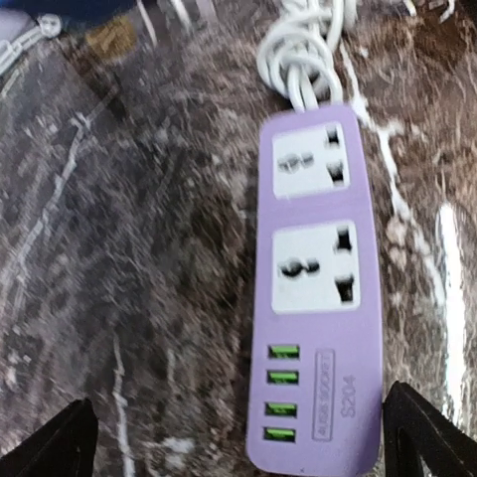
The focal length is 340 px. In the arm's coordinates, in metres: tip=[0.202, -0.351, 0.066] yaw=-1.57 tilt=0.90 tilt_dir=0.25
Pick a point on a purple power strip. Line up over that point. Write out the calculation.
Purple power strip: pixel (318, 340)
Where the gripper would land: (249, 414)
Gap right in the image ≈ 0.027 m
Gap up in the image ≈ 0.025 m
Image right, in the arm's axes = (cos(yaw), sin(yaw)) = (cos(-1.57), sin(-1.57)) = (0.001, -1.000)
Image up, in the arm's axes = (-sin(yaw), cos(yaw)) = (1.000, 0.001)
Move = gap right · image right + gap up · image up = 0.027 · (0.001, -1.000) + 0.025 · (1.000, 0.001) = (0.025, -0.027) m
Goal = tip + move = (0.202, -0.351) + (0.025, -0.027) = (0.227, -0.378) m
Length of the move = √(0.025² + (-0.027)²) = 0.037 m
Lined up to begin with (within 0.02 m)? 0.037 ≥ 0.02, so no
